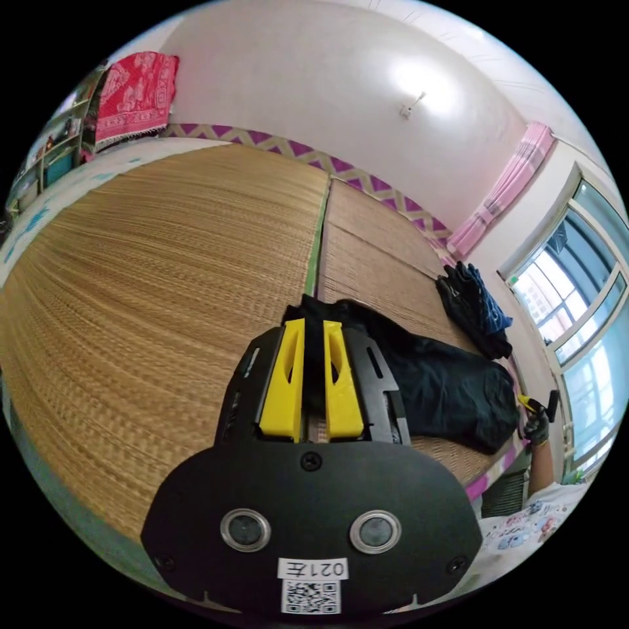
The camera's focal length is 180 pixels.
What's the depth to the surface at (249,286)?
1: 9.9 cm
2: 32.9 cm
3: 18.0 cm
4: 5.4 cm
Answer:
2: 32.9 cm
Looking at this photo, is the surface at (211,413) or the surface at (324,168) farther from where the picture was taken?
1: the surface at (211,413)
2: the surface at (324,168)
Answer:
2: the surface at (324,168)
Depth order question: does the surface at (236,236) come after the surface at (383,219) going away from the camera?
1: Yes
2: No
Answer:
2: No
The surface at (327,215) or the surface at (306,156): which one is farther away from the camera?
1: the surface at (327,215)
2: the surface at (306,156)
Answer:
2: the surface at (306,156)
